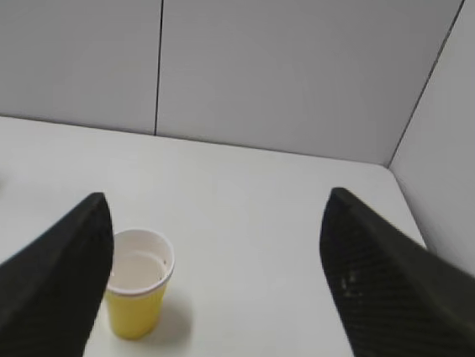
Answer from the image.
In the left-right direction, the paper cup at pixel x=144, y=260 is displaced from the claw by 6.8 cm to the left.
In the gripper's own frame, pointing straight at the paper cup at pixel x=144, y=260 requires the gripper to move down.
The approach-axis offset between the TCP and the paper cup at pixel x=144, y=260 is 21.1 cm.
